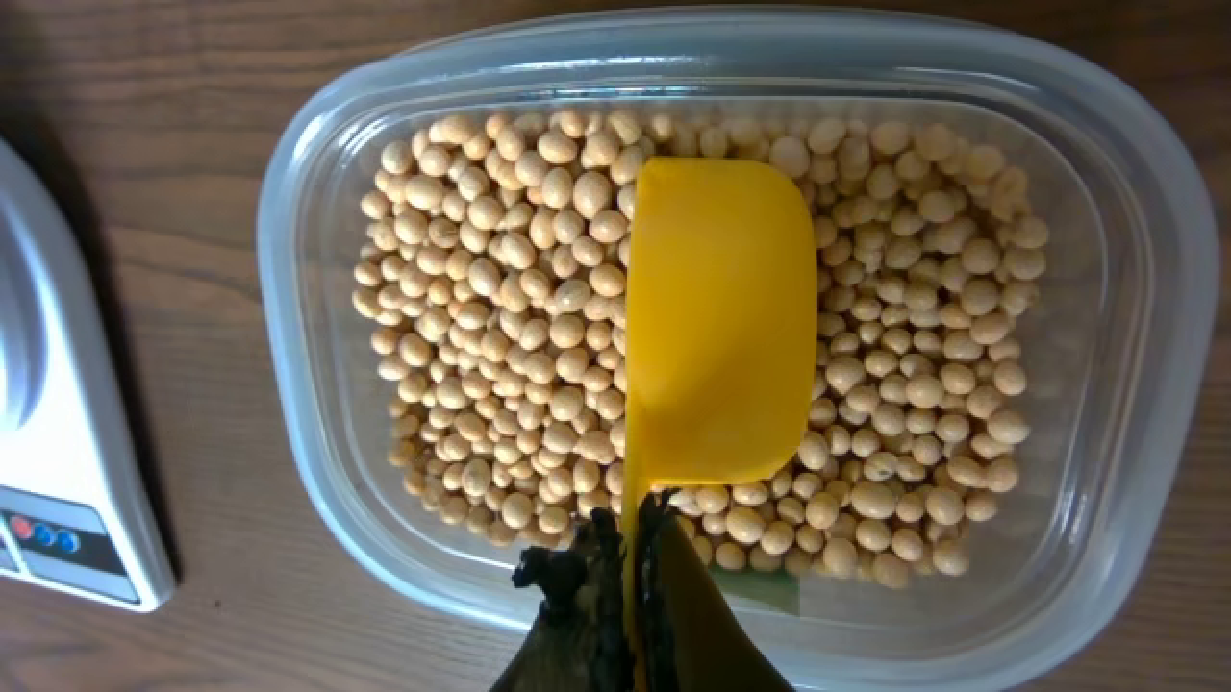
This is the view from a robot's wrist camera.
1. If the image is split into two equal columns numbered 0 and 1 from the right, which holds the white scale at (79,529), column 1 or column 0?
column 1
2. On which side should I place a label so it sits over the white scale at (79,529), left or right?
left
